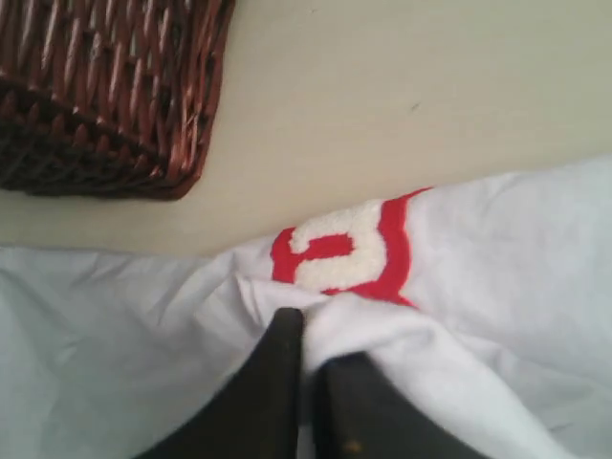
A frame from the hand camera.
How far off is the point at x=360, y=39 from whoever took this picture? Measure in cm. 30.6 cm.
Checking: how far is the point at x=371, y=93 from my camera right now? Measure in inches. 11.4 in.
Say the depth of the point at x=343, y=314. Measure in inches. 4.2 in.
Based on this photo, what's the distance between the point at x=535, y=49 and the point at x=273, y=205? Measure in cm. 17.3 cm.
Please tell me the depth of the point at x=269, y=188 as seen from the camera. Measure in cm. 31.7 cm.
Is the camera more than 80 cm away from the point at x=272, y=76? No.
